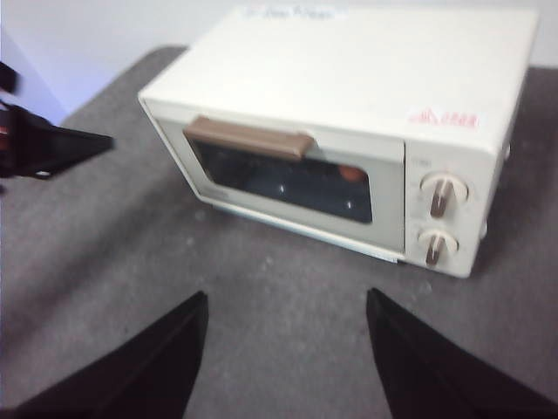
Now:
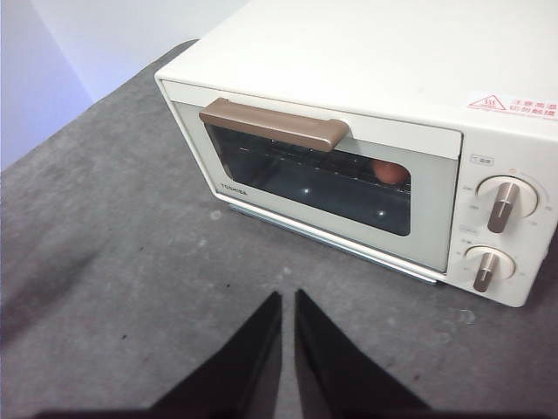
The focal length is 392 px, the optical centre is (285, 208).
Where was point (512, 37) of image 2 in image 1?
[445, 55]
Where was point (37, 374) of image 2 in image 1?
[49, 372]
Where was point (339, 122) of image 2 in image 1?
[305, 136]
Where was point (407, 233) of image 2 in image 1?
[370, 222]
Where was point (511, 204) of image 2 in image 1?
[446, 196]
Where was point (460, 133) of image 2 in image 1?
[403, 141]
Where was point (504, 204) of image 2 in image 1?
[440, 196]
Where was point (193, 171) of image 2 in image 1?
[175, 175]
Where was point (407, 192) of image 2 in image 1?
[367, 188]
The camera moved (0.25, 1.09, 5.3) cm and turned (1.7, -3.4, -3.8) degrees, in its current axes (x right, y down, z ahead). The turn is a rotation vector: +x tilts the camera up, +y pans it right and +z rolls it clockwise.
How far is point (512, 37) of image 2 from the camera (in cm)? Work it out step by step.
Same point in image 1: (445, 55)
Lens distortion: small
With the camera's turn undone = (445, 55) rotated by (-1.7, 3.4, 3.8) degrees = (481, 76)
Disparity in y = 76 − 37 = 39 px
Pixels from centre = 76 − 208 = -132 px
Depth = (focal length × move down − pixels from centre × move ahead) ÷ disparity = (392 × 1.09 − (-132) × 5.3) ÷ 39 = (427.28 − (-699.6)) ÷ 39 = 1126.88 ÷ 39 = 28.9 cm
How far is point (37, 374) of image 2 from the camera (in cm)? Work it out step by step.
Same point in image 1: (49, 372)
Lens distortion: small
With the camera's turn undone = (49, 372) rotated by (-1.7, 3.4, 3.8) degrees = (67, 365)
Disparity in x = 67 − 37 = 30 px
Pixels from centre = 67 − 285 = -218 px
Depth = (focal length × move right − pixels from centre × move ahead) ÷ disparity = (392 × 0.25 − (-218) × 5.3) ÷ 30 = (98 − (-1155.4)) ÷ 30 = 1253.4 ÷ 30 = 41.8 cm
